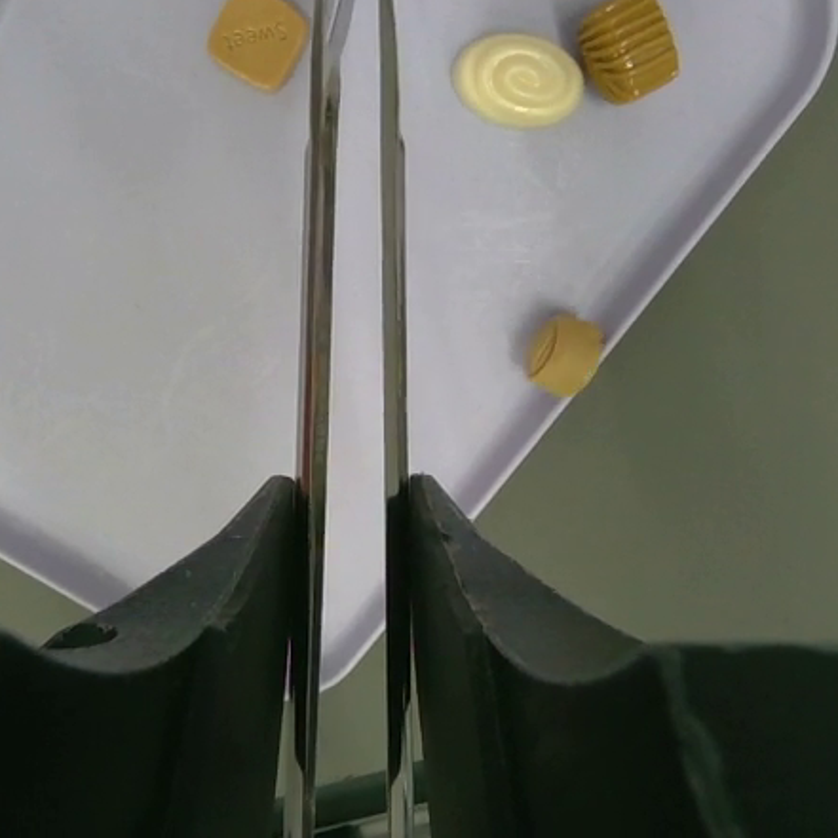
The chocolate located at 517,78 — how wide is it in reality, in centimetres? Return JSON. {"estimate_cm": 2.6}
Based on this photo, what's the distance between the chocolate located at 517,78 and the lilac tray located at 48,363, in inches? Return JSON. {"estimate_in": 7.0}
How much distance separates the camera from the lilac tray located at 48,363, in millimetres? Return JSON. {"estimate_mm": 255}
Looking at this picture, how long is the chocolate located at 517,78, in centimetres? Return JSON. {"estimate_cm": 3.8}
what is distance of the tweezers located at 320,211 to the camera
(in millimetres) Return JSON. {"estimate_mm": 238}
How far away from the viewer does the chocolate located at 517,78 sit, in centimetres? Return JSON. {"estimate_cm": 21.5}
